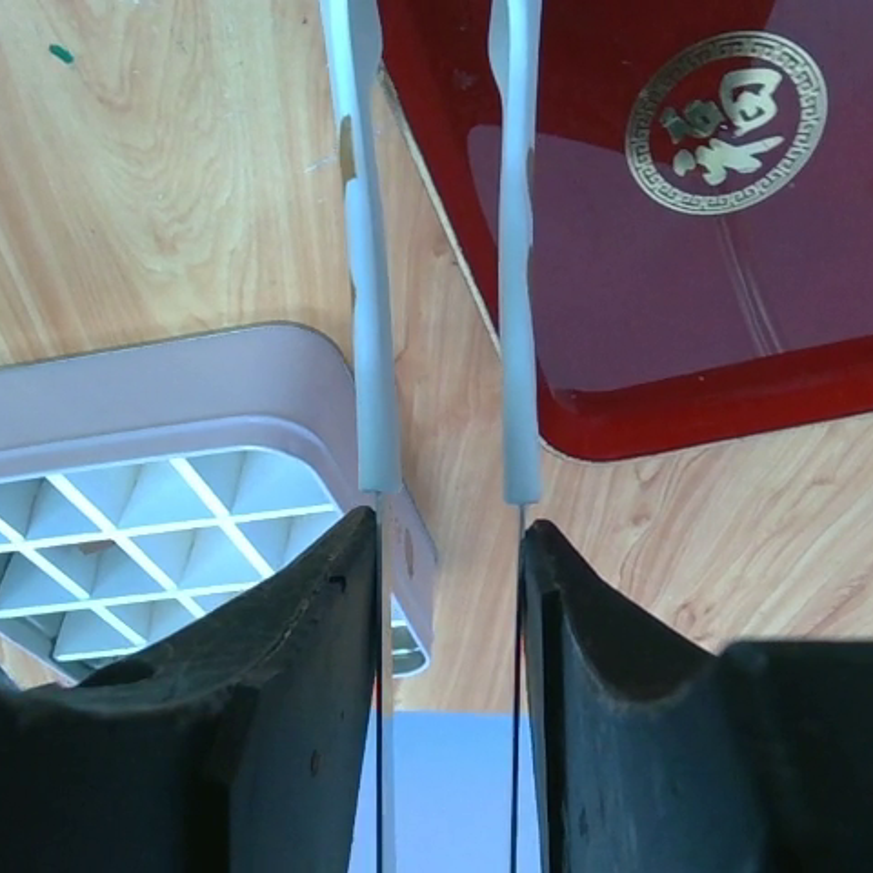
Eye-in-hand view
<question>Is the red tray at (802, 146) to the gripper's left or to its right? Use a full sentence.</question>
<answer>To line up with the red tray at (802, 146), the gripper must shift right.</answer>
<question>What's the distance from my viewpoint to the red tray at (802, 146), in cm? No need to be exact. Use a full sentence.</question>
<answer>Relative to the camera, the red tray at (802, 146) sits at a depth of 22 centimeters.</answer>
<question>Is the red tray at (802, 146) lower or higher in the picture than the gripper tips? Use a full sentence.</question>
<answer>In the picture, the red tray at (802, 146) appears higher than the gripper tips.</answer>
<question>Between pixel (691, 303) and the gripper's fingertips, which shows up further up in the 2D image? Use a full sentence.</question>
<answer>Pixel (691, 303) is further up in the 2D image.</answer>
